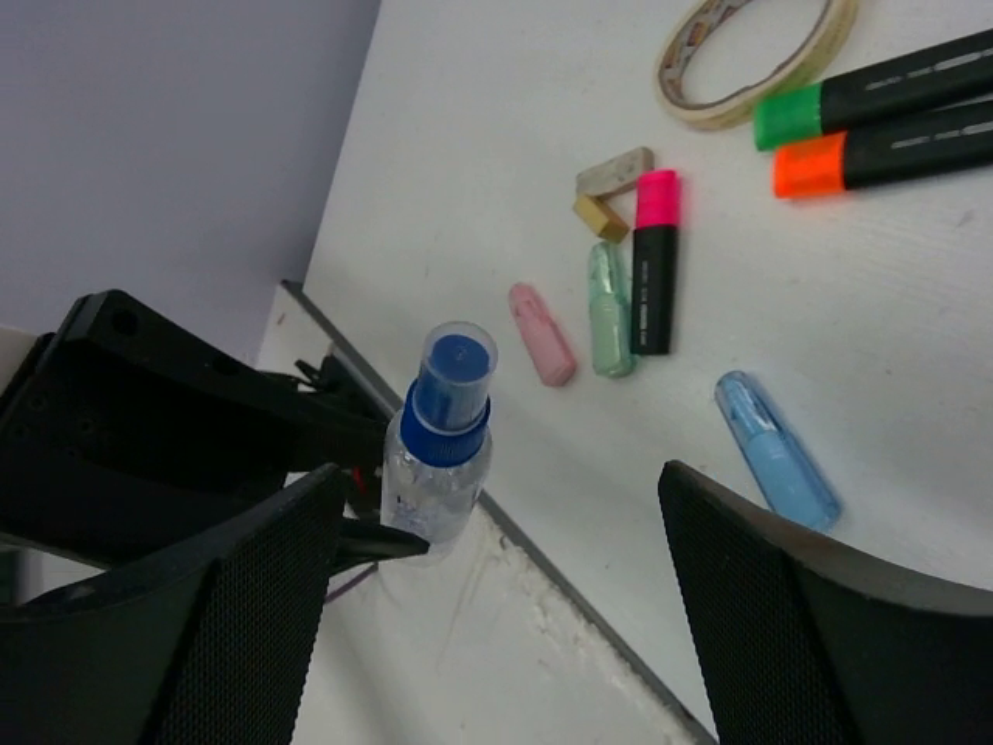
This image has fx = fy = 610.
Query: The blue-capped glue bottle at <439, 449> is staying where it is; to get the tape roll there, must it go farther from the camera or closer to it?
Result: Closer
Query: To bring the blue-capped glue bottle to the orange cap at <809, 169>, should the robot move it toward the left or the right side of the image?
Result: Right
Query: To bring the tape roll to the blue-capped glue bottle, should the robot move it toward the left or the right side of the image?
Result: Left
